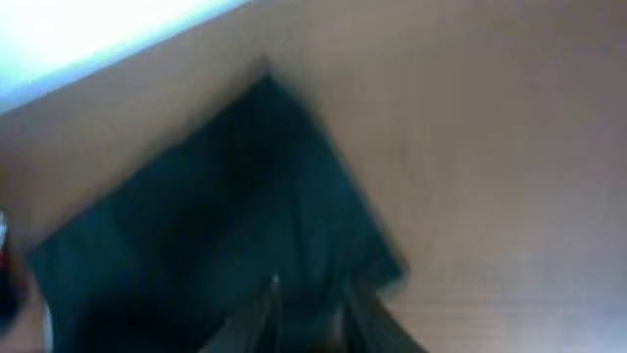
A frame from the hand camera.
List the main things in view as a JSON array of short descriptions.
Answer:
["dark teal cloth-like item", "brown surface", "dark gripper fingers", "bright white area in the top left corner", "partly visible dark object with some red at the left edge"]
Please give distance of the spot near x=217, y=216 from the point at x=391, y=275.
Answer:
My estimate is 21.0 cm.
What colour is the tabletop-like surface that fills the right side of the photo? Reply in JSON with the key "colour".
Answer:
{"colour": "brown"}
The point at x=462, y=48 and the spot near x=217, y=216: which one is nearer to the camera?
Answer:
The point at x=462, y=48 is closest.
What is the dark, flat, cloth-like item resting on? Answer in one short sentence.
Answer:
It is resting on a brown surface.
